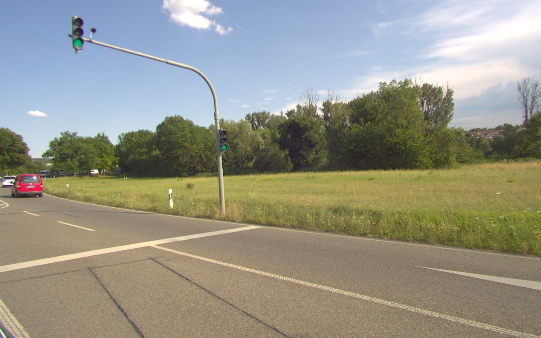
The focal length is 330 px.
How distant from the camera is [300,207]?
38.0 feet

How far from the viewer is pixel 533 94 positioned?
64.5 meters

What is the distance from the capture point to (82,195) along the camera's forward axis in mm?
24099

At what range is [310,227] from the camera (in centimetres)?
948

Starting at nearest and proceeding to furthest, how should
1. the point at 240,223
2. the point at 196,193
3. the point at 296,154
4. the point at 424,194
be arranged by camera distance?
the point at 240,223 < the point at 424,194 < the point at 196,193 < the point at 296,154

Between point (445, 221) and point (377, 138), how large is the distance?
46324 millimetres

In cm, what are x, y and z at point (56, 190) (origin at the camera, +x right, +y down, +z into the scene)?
(-2065, 206, 3218)

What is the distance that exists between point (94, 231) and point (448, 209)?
32.4ft

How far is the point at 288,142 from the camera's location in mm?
69723

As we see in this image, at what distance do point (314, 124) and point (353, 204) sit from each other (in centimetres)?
5684

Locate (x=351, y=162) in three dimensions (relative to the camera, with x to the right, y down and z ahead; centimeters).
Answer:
(1269, -100, 5247)

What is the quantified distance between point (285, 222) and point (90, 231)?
18.5ft

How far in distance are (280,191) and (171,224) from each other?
288 inches

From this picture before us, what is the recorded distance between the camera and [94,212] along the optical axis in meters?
15.5

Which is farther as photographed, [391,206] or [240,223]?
[240,223]

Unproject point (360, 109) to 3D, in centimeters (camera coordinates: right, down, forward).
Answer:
(1493, -961, 5576)

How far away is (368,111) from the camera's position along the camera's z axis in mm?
54529

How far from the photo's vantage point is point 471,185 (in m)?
14.1

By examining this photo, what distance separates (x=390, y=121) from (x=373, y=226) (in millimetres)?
44259

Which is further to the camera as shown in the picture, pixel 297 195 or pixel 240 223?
pixel 297 195

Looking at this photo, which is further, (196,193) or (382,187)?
(196,193)

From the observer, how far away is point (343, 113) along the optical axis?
2402 inches

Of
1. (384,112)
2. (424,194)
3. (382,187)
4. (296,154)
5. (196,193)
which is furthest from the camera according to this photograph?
(296,154)
